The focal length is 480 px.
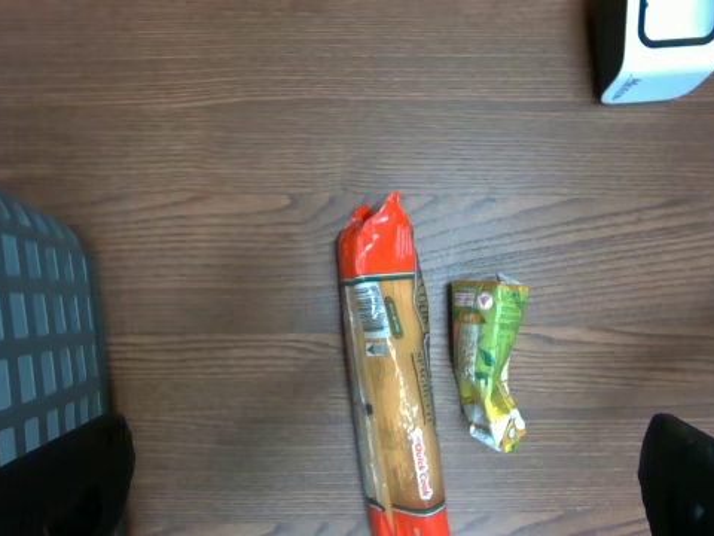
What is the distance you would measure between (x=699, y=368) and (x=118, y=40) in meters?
0.611

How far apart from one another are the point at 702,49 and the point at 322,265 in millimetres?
370

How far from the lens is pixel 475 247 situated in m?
0.435

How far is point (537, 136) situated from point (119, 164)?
14.93 inches

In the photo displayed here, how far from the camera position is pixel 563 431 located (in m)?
0.424

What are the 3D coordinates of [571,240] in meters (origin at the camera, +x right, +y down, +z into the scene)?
(0.199, -0.026, 0.437)

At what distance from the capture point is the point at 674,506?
7.5 centimetres

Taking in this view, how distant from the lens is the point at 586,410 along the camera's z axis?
426 mm

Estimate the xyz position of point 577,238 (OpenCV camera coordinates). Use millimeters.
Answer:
(205, -27, 437)

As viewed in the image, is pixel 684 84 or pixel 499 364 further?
pixel 684 84

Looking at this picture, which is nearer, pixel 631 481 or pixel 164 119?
pixel 631 481

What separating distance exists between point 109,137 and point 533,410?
1.470ft

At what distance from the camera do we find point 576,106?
0.447 m

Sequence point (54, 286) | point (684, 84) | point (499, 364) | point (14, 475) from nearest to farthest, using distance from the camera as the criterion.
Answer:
point (14, 475), point (54, 286), point (499, 364), point (684, 84)

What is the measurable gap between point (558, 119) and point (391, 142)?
160 mm

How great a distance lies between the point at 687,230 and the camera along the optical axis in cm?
44.0

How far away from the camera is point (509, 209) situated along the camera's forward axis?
0.438 metres

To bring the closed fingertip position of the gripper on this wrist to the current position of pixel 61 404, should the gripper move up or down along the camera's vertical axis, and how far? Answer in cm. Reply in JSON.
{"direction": "down", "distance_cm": 5.2}

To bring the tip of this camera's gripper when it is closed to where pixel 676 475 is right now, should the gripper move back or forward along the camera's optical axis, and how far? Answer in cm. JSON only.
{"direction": "back", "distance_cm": 2.0}

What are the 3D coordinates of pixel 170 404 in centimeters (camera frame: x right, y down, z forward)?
(-15.9, 11.6, 41.9)

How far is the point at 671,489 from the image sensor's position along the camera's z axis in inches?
2.96

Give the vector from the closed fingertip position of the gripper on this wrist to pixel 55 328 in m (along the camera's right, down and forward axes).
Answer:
(-0.198, 0.005, 0.224)

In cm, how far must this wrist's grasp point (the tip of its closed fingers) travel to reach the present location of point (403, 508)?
32.4

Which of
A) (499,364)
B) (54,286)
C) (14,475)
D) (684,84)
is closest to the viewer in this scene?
(14,475)

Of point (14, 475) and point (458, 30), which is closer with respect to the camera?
point (14, 475)

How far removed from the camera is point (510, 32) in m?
0.451

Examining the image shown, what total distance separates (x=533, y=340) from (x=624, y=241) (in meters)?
0.127
